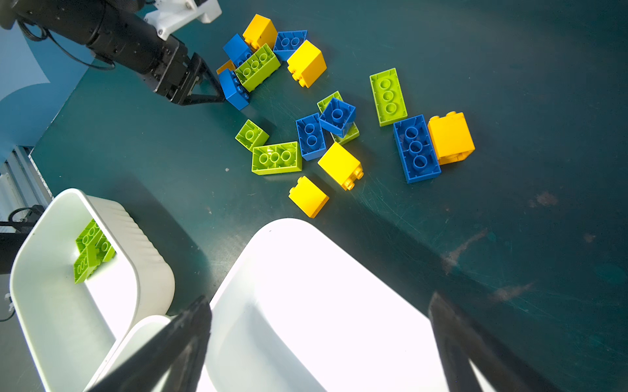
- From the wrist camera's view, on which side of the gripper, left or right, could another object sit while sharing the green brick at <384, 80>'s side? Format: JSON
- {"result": "right"}
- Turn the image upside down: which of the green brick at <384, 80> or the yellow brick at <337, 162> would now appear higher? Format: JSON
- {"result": "the yellow brick"}
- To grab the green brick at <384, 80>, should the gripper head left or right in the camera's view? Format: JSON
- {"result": "right"}
